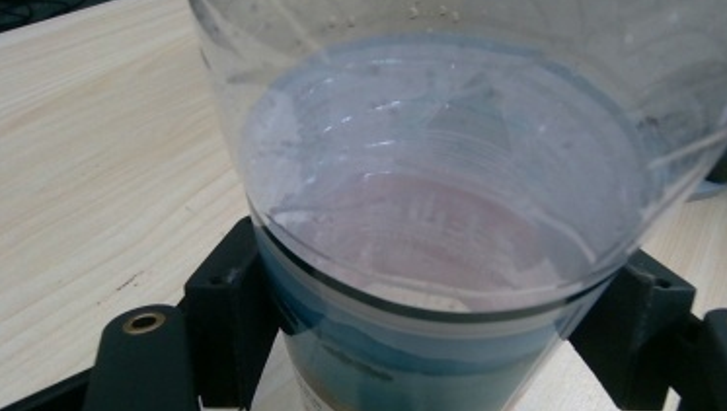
What depth would a depth sensor at the camera report for pixel <685, 267>? Measure in inches.
8.2 inches.
Estimate, in the real 3D scene, the distance from pixel <685, 267> to pixel <683, 361>. Measure in inches.
Around 7.0 inches.
Along the viewing direction, how far away is pixel <172, 152>? Measure in inches.
That's 9.7 inches.
